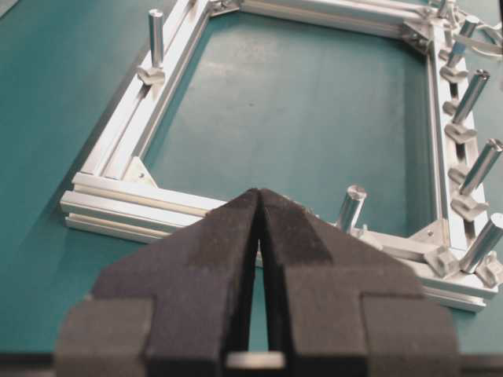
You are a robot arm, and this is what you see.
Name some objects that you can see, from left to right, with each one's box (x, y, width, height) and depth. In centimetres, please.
1. aluminum profile frame: [61, 0, 436, 311]; 35.8 cm
2. metal cylindrical peg: [149, 9, 15, 59]; 41.2 cm
3. metal cylindrical peg: [336, 185, 31, 48]; 31.3 cm
4. metal cylindrical peg: [446, 15, 33, 53]; 47.3 cm
5. metal cylindrical peg: [453, 69, 37, 56]; 39.1 cm
6. metal cylindrical peg: [460, 213, 43, 60]; 30.2 cm
7. metal cylindrical peg: [460, 139, 43, 57]; 34.2 cm

